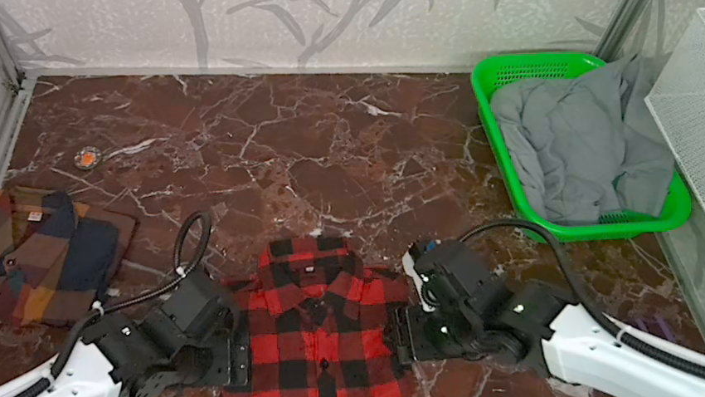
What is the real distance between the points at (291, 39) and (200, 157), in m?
0.31
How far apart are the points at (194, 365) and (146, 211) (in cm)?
39.1
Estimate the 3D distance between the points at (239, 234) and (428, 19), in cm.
56.2
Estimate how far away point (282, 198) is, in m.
1.06
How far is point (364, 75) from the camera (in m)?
1.25
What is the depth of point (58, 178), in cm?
109.6
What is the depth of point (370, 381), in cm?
83.1
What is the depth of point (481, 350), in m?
0.63
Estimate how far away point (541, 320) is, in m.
0.59
